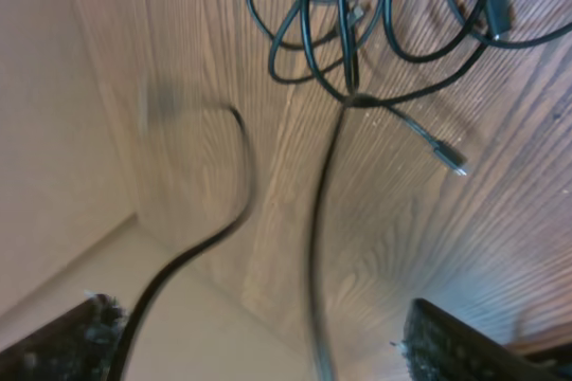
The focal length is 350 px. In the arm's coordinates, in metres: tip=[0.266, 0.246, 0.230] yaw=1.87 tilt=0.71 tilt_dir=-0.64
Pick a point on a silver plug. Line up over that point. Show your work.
Silver plug: at (451, 159)
Spot straight below the gripper: (472, 27)
Offset right in the picture ≈ 0.027 m, after correcting for the viewing angle (in raw pixels, the point is left of the landing spot)
Offset up in the picture ≈ -0.107 m
Picture right, in the arm's axes = (cos(yaw), sin(yaw)) = (cos(1.87), sin(1.87)) = (-0.295, 0.956)
Picture up, in the arm's axes = (-sin(yaw), cos(yaw)) = (-0.956, -0.295)
Move = offset right × picture right + offset up × picture up = 0.027 × (-0.295, 0.956) + (-0.107) × (-0.956, -0.295) = (0.094, 0.057) m
Target = tip + move = (0.266, 0.246) + (0.094, 0.057) = (0.360, 0.303) m
Distance to move = √(0.094² + 0.057²) = 0.110 m
Lined up already (within 0.02 m)? 0.110 ≥ 0.02, so no
